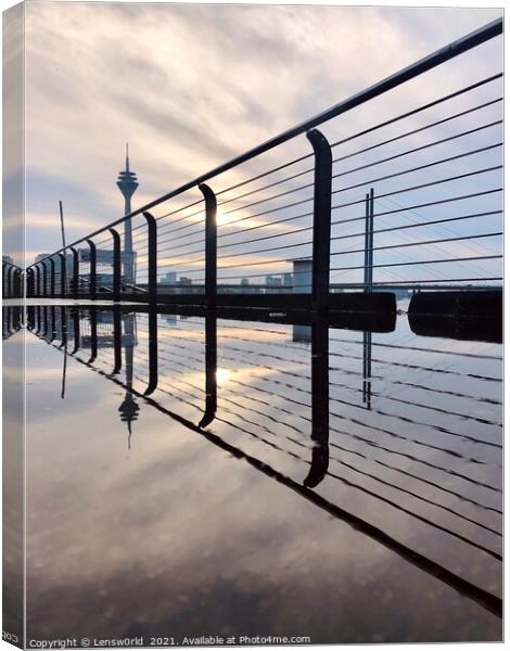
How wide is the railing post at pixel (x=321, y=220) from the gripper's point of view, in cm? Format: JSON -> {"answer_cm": 8.5}
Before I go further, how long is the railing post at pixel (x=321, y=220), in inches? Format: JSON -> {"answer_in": 39.4}
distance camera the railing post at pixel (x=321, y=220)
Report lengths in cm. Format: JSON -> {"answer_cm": 351.9}
